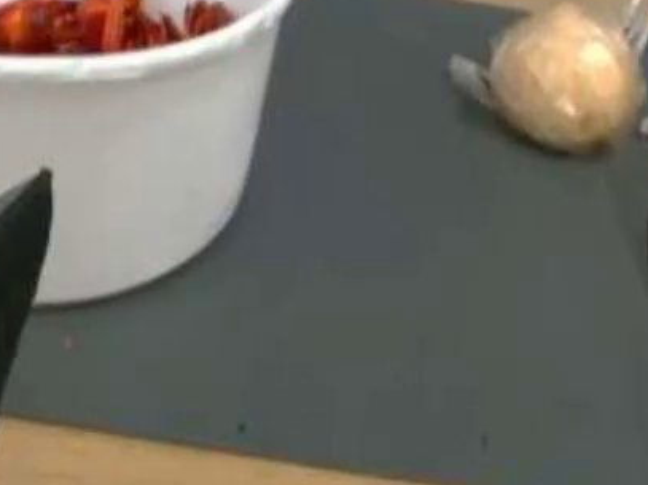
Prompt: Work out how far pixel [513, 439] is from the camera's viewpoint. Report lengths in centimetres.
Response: 30.3cm.

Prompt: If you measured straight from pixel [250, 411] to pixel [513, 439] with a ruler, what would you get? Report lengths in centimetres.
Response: 10.2cm.

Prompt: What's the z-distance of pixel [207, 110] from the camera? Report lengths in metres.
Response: 0.290m.

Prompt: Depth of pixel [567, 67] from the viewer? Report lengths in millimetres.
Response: 438mm.

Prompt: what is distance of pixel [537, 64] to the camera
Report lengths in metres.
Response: 0.443m.

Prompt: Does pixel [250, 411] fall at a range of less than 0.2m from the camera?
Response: No.

